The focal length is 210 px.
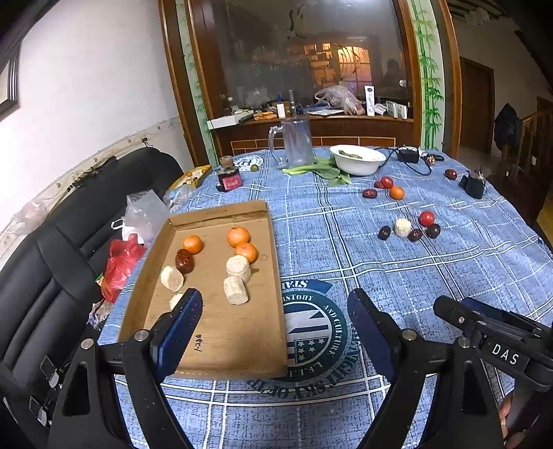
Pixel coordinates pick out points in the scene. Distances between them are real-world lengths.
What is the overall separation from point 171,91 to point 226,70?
23.38 inches

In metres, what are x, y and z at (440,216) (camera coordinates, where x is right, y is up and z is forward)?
(0.332, 0.033, 0.333)

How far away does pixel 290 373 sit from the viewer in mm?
181

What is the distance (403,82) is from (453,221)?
99.9 centimetres

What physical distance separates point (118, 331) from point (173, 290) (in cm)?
11.4

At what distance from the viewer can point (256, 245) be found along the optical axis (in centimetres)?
34.8

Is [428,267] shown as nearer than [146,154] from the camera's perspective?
Yes

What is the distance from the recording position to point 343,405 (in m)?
0.142

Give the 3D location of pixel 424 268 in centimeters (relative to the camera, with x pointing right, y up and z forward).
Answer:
(21.7, -5.2, 25.2)

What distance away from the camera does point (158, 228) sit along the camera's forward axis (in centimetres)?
74.2

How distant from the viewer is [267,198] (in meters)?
0.474

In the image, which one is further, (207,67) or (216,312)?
(207,67)

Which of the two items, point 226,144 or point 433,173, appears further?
point 226,144

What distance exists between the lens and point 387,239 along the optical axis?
314 mm

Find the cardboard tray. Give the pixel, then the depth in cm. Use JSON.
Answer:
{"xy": [242, 345], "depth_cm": 21.2}

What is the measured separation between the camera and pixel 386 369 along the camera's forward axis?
0.061m

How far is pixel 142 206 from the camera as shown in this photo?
708mm

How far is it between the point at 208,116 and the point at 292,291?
4.353 feet
